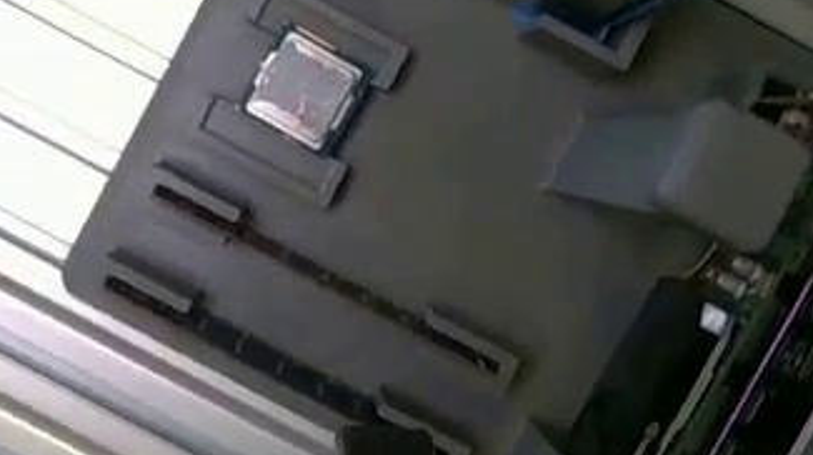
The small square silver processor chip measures 3.5 centimetres across.
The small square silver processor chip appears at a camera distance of 35.0 centimetres.
